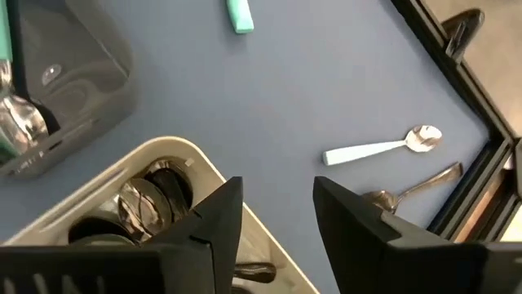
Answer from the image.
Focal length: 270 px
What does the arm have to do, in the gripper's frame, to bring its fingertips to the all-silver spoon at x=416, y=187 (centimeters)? right 16.8cm, down 9.4cm and forward 17.3cm
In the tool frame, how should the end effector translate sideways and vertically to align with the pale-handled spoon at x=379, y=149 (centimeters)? right 11.9cm and down 4.8cm
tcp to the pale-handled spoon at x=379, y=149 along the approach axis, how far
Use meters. 0.175m
